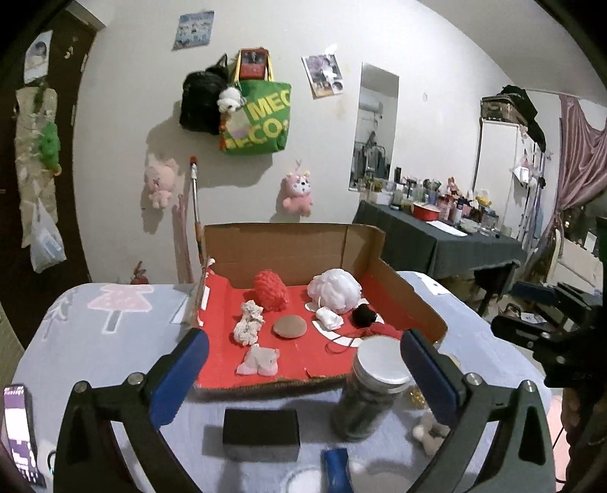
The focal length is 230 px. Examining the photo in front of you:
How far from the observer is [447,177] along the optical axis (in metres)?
1.544

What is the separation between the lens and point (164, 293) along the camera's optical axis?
16.42 inches

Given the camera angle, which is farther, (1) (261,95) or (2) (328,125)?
(2) (328,125)

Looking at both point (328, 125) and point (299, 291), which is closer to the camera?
point (299, 291)

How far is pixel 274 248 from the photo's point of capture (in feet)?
1.479

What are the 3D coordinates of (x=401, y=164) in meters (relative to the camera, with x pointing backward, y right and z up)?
(-1.393, 0.663, 0.675)

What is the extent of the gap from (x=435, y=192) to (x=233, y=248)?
1444 millimetres

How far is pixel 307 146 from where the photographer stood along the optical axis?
3.914ft

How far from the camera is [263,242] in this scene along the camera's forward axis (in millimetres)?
440

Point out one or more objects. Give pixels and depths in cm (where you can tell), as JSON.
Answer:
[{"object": "black pompom", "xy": [363, 317], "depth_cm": 38.5}, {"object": "pale cloth", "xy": [259, 361], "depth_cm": 28.7}, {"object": "black block", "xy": [261, 434], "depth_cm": 15.9}, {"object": "red knit ball", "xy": [270, 290], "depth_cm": 39.6}, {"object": "lidded glass jar", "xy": [370, 391]}, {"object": "cream crochet strip", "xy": [249, 328], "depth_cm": 33.5}]

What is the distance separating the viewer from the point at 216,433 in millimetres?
197

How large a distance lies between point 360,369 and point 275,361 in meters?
0.158

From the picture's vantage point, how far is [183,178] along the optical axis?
1.072m

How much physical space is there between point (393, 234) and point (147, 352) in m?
1.137

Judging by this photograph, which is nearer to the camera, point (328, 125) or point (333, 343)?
point (333, 343)

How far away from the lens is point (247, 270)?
17.92 inches

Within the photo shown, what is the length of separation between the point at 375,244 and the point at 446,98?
173.2cm

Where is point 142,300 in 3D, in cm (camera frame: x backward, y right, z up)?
(-38.0, -32.4, -7.5)
